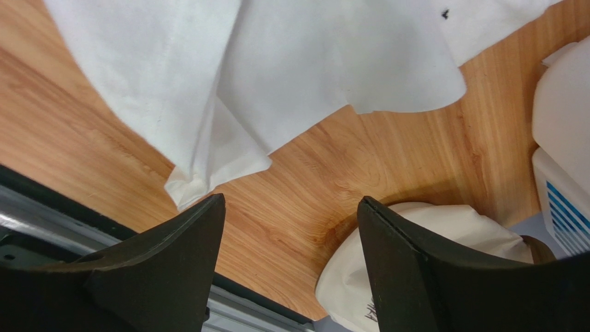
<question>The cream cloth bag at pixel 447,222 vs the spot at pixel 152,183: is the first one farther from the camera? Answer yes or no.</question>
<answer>yes</answer>
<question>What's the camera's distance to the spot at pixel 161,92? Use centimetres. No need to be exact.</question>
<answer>~14 centimetres</answer>
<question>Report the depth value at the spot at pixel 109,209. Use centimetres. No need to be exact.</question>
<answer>~22 centimetres</answer>
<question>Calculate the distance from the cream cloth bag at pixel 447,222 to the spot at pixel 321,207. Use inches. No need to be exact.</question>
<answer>~4 inches</answer>
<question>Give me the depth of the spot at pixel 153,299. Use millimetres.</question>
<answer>~75 millimetres</answer>
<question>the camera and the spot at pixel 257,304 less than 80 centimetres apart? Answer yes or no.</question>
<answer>yes</answer>
